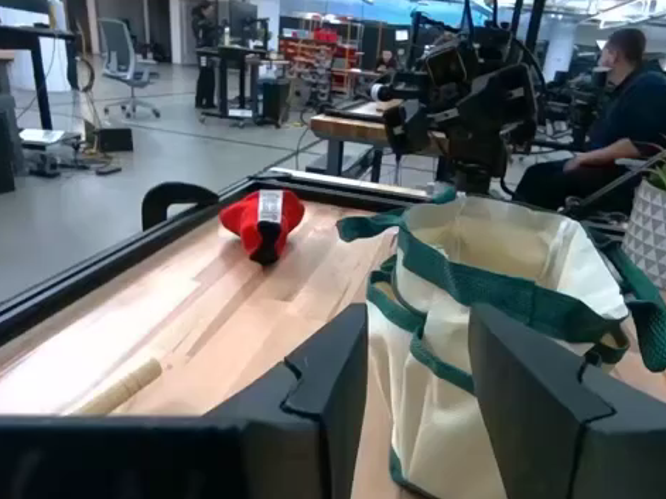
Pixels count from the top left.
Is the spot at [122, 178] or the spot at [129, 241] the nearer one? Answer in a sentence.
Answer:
Between the spot at [122, 178] and the spot at [129, 241], the one more in the foreground is the spot at [129, 241].
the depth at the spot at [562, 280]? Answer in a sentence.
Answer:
From where the picture was taken, the spot at [562, 280] is about 308 mm away.
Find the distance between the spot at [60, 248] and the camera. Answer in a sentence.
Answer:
Relative to the camera, the spot at [60, 248] sits at a depth of 2681 mm.
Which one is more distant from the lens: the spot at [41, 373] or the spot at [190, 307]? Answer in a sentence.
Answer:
Of the spot at [41, 373] and the spot at [190, 307], the more remote from the camera is the spot at [190, 307].
